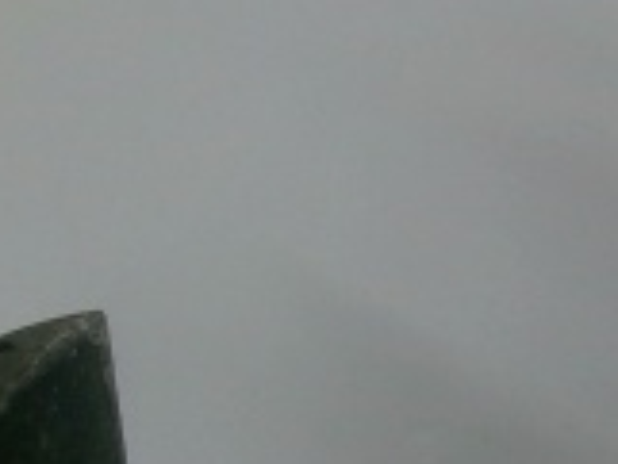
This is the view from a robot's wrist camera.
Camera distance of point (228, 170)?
About 16.3 cm.
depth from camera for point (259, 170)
About 16.1 cm.
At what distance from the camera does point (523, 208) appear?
About 13.9 cm.
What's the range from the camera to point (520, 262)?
About 13.4 cm.
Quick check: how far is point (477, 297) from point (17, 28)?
About 12.7 cm.
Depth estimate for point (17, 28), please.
About 20.3 cm.
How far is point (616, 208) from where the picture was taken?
About 13.3 cm.
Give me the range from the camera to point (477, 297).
About 13.3 cm.
